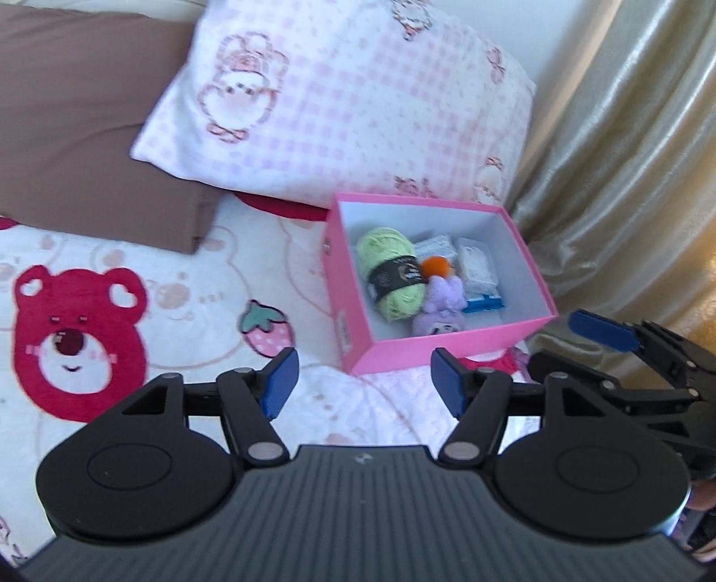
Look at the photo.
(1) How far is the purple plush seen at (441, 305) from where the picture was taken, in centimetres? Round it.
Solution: ~42cm.
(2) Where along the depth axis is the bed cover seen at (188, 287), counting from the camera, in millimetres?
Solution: ~400mm.
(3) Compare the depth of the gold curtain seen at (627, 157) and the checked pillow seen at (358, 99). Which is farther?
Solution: The gold curtain.
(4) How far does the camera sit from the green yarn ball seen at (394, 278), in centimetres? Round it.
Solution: ~42cm.
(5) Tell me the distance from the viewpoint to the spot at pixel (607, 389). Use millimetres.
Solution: ~122mm.
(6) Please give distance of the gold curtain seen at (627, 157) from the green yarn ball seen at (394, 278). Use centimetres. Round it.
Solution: ~59cm.
